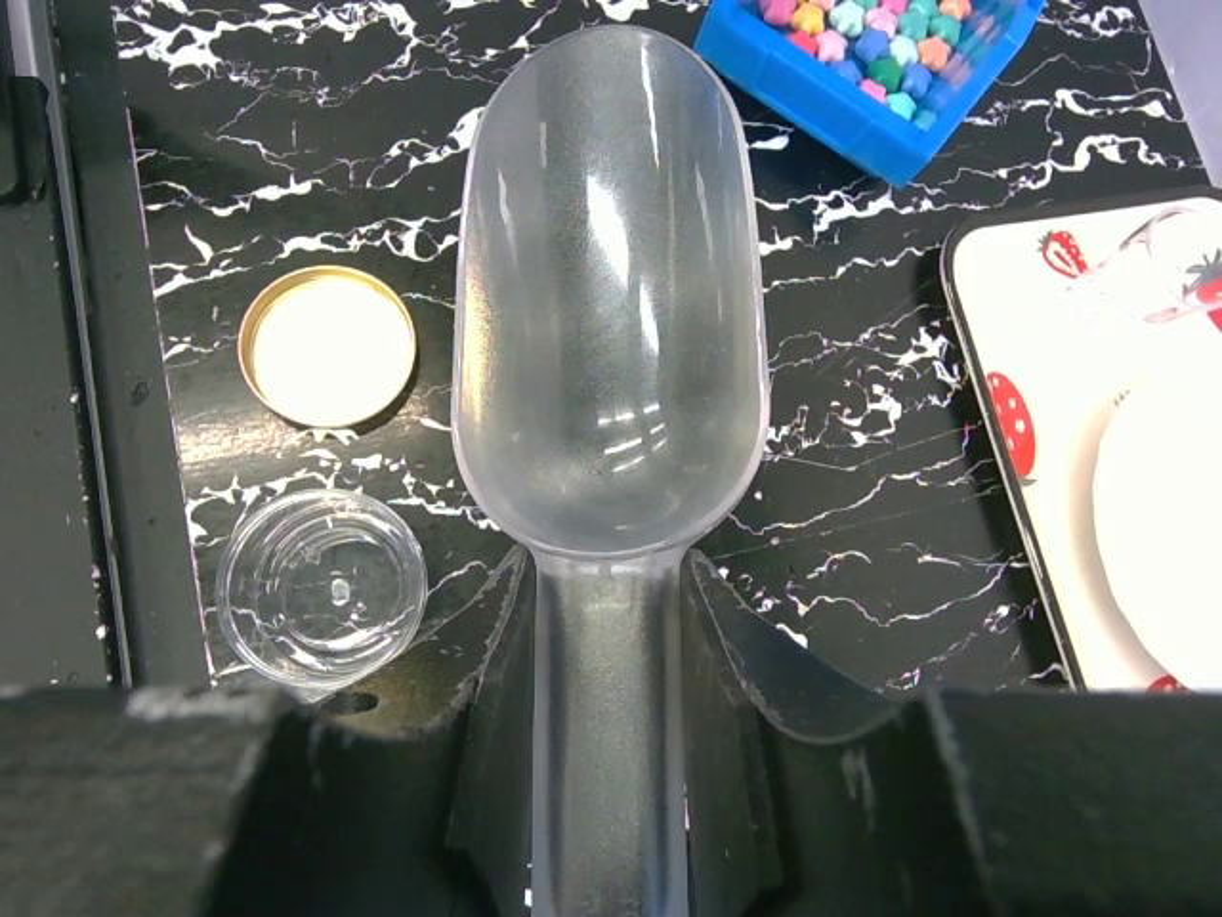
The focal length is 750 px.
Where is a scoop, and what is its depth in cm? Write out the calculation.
Location: (613, 371)
Edge pixels: (461, 471), (753, 471)
Size in the image = 753 - 461 = 292 px
True size ≈ 5.2 cm
Depth = focal length · true size / size in the image = 750 · 5.2 / 292 = 13.4 cm
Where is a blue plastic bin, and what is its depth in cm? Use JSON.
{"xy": [745, 48], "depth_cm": 41.4}
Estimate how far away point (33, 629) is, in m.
0.333
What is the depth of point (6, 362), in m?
0.354
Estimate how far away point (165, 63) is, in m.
0.403
